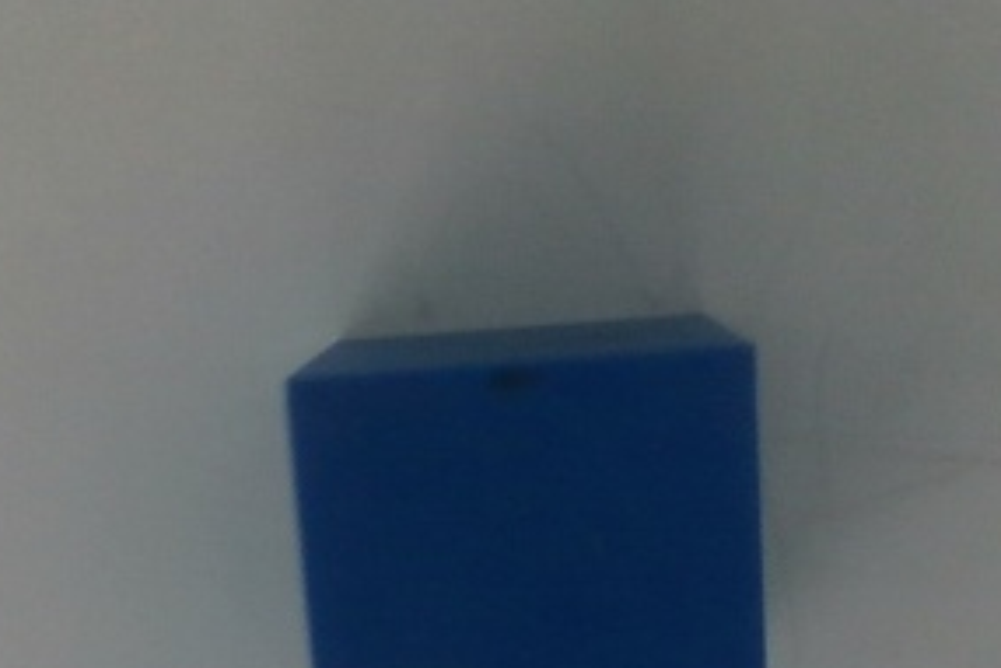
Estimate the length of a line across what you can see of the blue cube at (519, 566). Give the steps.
Real size ≈ 4.9 cm
Edges: (304, 579), (761, 552)
Size in the image = √((761 - 304)² + (579 - 552)²) = 458 px
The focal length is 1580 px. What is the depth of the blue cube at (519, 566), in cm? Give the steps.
Depth = focal length × real size / size in the image = 1580 × 4.9 / 458 = 16.9 cm
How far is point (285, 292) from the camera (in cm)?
20.9
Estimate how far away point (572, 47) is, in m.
0.202
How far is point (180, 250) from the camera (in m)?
0.208
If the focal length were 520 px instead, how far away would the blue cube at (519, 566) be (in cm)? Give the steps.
Depth = focal length × real size / size in the image = 520 × 4.9 / 458 = 5.6 cm
